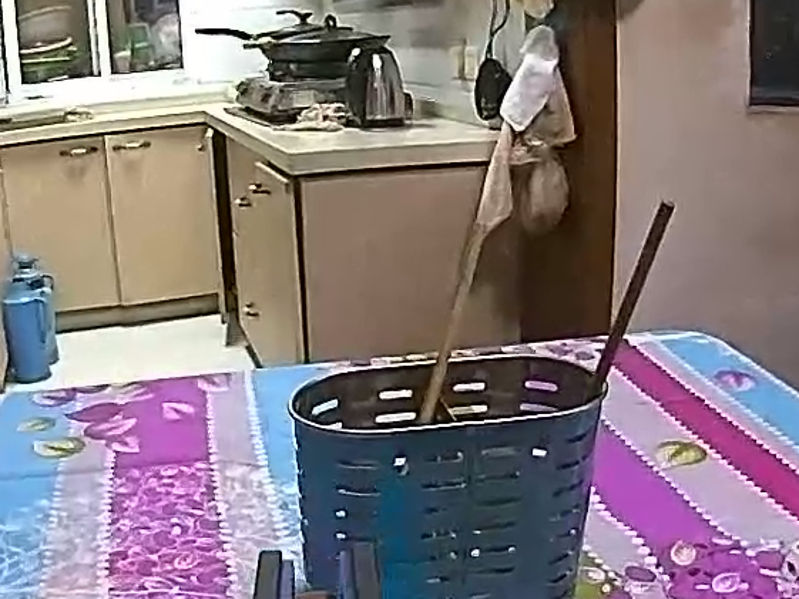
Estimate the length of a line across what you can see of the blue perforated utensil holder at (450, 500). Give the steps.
Real size ~ 14.1 cm
Edge pixels: (301, 519), (589, 494)
Size in pixels = sqrt((589 - 301)**2 + (519 - 494)**2) = 289 px
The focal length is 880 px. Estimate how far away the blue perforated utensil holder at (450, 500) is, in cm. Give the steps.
Depth = focal length * real size / size in pixels = 880 * 14.1 / 289 = 42.9 cm
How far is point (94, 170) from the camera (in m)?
3.079
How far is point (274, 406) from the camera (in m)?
0.746
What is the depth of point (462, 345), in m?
2.003
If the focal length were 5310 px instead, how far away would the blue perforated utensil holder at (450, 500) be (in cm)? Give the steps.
Depth = focal length * real size / size in pixels = 5310 * 14.1 / 289 = 259.1 cm
